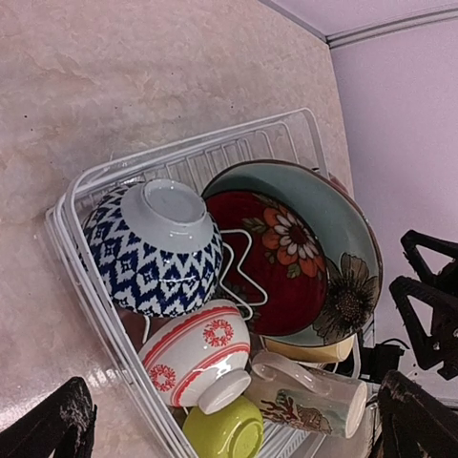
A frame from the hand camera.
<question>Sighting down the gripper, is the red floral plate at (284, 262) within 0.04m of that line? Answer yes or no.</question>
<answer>no</answer>
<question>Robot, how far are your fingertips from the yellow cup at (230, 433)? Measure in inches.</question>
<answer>approx. 10.6in</answer>
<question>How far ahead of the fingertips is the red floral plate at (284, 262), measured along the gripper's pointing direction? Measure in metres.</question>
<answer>approx. 0.189m</answer>
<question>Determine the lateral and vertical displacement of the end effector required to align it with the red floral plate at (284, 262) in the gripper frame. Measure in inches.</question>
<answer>1.9in to the right; 2.7in down</answer>
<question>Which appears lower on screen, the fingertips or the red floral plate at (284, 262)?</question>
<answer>the fingertips</answer>
